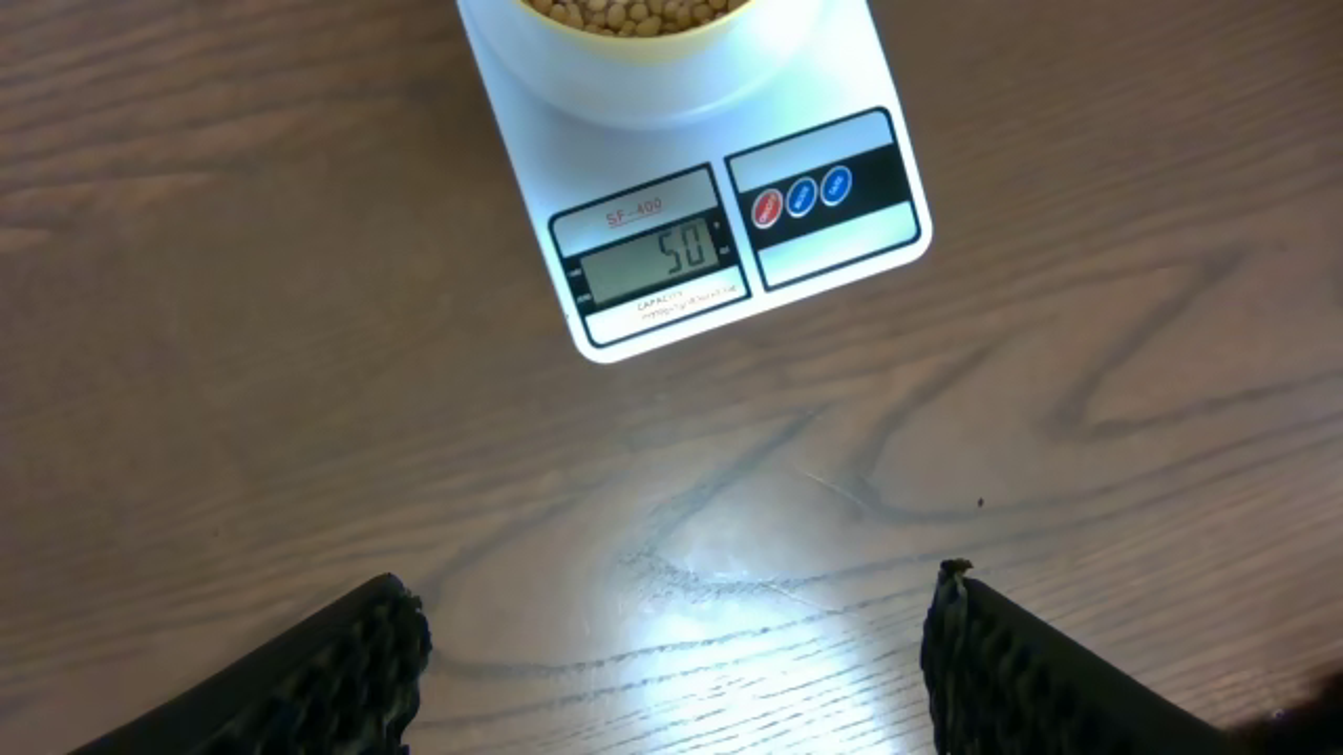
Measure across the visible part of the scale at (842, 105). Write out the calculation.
Real size ~ 15.1 cm
Edges: (520, 187), (886, 63)
Size in the image = sqrt((886 - 520)**2 + (187 - 63)**2) = 386 px
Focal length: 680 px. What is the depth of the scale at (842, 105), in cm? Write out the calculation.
Distance from the camera = focal length * real size / size in the image = 680 * 15.1 / 386 = 26.6 cm
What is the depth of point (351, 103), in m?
0.285
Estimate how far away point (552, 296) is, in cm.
28.8
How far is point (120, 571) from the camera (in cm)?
28.9
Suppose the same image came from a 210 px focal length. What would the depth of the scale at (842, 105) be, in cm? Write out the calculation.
Distance from the camera = focal length * real size / size in the image = 210 * 15.1 / 386 = 8.2 cm
